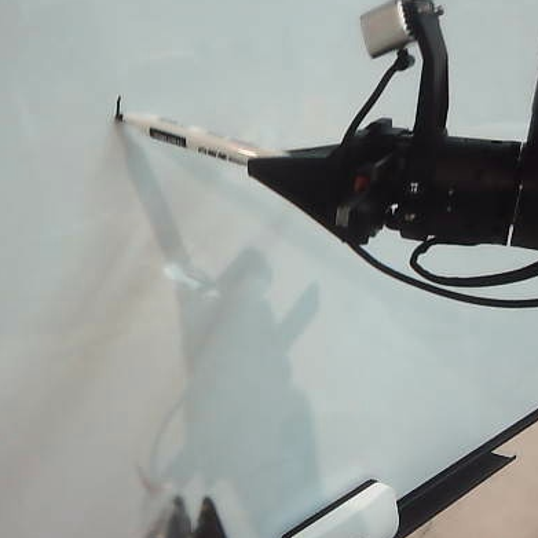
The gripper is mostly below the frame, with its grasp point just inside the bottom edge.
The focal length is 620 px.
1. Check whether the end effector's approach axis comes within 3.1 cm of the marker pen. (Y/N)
N.
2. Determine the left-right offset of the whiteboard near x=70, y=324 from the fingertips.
Left 12.2 cm.
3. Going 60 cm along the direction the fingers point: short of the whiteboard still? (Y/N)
N.
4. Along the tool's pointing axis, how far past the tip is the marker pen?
Approximately 34.6 cm.
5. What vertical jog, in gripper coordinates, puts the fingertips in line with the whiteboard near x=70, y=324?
Down 17.1 cm.
